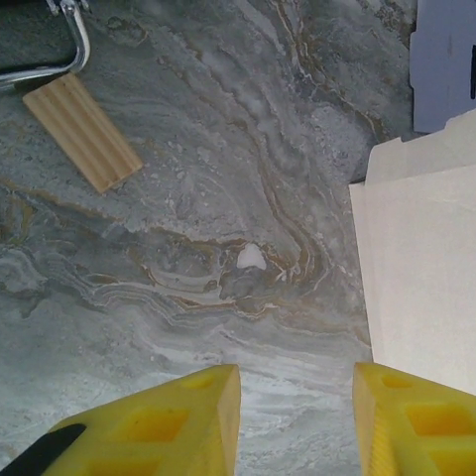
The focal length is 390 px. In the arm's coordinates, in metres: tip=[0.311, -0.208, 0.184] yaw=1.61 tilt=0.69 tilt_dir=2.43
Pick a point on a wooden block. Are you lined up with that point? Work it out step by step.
Wooden block: at (62, 104)
Going straight down, the gripper lands at: (162, 304)
Offset right in the image ~ -0.055 m
Offset up in the image ~ 0.110 m
Image right, in the arm's axes = (cos(yaw), sin(yaw)) = (cos(1.61), sin(1.61)) = (-0.039, 0.999)
Image up, in the arm's axes = (-sin(yaw), cos(yaw)) = (-0.999, -0.039)
Move = offset right * image right + offset up * image up = -0.055 * (-0.039, 0.999) + 0.110 * (-0.999, -0.039) = (-0.108, -0.059) m
Goal = tip + move = (0.311, -0.208) + (-0.108, -0.059) = (0.203, -0.267) m
Length of the move = sqrt((-0.108)**2 + (-0.059)**2) = 0.123 m
Lined up (within 0.02 m)? 0.123 >= 0.02, so no
